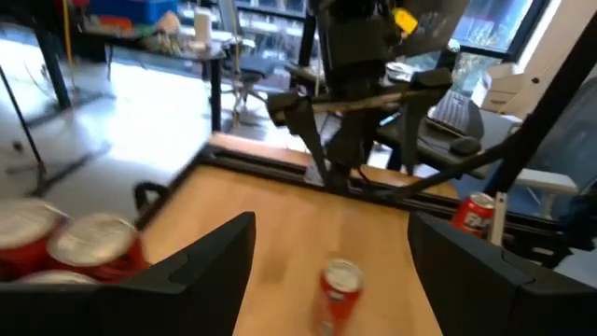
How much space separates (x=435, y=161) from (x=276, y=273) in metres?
0.62

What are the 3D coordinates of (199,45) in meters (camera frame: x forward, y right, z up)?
(2.124, -0.722, 0.890)

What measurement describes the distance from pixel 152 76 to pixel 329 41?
3935 mm

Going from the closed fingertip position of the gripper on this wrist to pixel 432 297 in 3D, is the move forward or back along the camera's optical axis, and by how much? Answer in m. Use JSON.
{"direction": "back", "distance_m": 0.021}

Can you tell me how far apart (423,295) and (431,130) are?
0.65 meters

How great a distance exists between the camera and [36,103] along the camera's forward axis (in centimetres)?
265.9

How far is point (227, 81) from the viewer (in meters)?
3.01

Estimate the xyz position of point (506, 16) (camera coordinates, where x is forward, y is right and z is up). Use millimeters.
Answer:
(3070, 2116, 1591)

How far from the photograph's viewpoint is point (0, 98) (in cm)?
264.3

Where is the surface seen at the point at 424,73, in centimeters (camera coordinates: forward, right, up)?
(28.7, 11.8, 9.3)

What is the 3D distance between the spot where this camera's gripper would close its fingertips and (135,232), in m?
0.21

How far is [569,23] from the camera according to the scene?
2507 mm

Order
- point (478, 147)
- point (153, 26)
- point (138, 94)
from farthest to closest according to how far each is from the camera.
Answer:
1. point (138, 94)
2. point (153, 26)
3. point (478, 147)

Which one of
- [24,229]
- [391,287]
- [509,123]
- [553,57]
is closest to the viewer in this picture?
[24,229]

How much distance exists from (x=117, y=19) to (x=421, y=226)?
2.79 m

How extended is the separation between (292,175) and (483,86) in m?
3.08

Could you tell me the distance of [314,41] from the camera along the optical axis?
1.15 meters

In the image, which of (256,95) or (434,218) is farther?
(256,95)

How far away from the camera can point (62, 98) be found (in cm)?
263.0

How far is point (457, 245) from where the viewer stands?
0.250 feet

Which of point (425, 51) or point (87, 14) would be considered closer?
point (425, 51)

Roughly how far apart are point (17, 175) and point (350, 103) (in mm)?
2464

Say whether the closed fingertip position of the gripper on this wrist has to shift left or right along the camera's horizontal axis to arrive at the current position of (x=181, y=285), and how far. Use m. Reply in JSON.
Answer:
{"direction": "left", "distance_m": 0.034}

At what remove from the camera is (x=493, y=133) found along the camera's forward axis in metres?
1.12

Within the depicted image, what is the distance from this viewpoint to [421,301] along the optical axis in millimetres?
552

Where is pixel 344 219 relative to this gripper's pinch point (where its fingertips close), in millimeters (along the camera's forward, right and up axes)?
(600, 92, -95)

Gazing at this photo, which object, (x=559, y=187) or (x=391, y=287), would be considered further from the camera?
(x=559, y=187)
